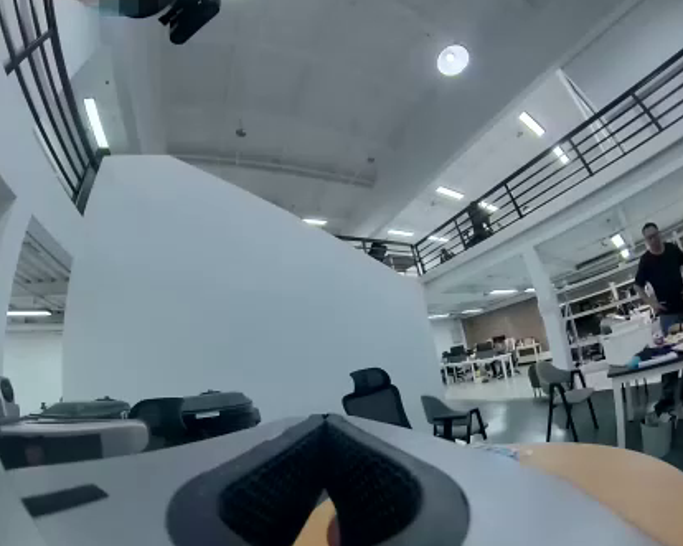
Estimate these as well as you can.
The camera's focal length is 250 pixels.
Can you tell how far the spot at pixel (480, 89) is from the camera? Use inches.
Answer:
approx. 135.2 inches
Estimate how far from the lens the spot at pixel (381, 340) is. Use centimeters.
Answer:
approx. 248.2 centimeters
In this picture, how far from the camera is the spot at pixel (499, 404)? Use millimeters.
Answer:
approx. 3191 millimeters
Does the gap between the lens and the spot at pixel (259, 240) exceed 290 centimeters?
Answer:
nope
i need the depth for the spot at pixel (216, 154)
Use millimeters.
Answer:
approx. 4417 millimeters
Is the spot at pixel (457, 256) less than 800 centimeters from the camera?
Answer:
yep
